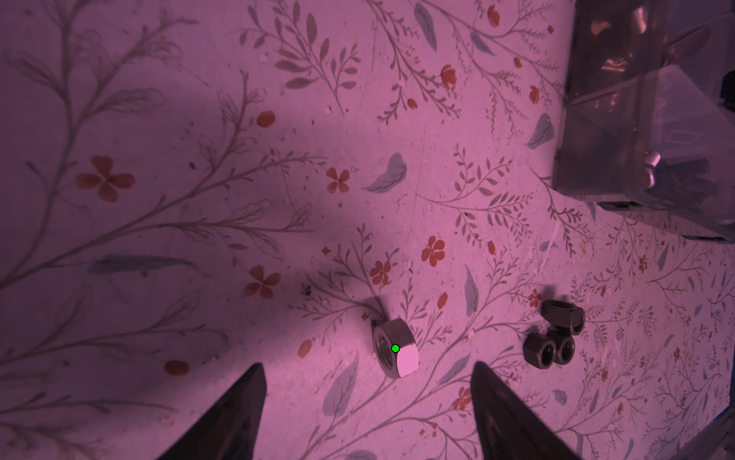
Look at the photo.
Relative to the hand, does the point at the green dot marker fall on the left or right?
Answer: right
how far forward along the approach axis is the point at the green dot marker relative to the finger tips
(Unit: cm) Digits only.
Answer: 2.1
